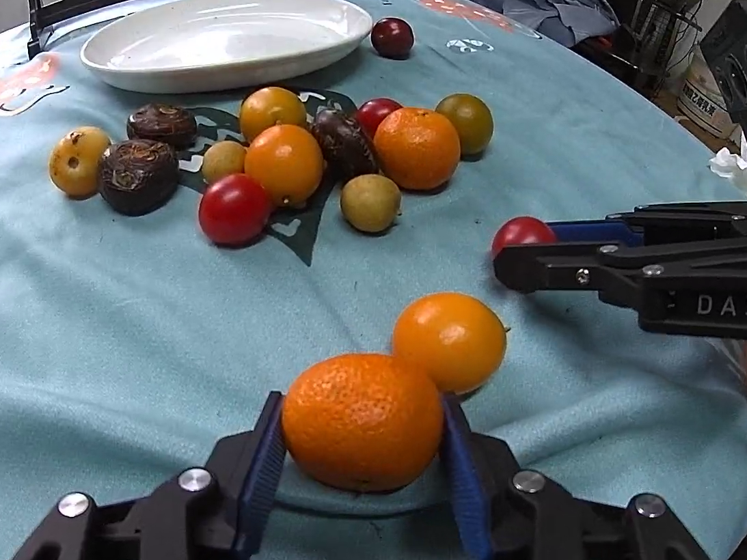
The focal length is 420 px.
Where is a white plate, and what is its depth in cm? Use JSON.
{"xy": [229, 37], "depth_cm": 32.9}
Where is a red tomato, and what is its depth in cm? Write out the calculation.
Pixel: (232, 213)
Edge pixels: (207, 237), (260, 184)
Apparent span = sqrt((260 - 207)^2 + (237 - 184)^2) = 75 px
Actual span: about 3.1 cm
Depth = focal length * actual span / apparent span = 420 * 3.1 / 75 = 17.4 cm
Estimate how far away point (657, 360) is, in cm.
14.7
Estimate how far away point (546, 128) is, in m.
0.278
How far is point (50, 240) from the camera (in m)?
0.165
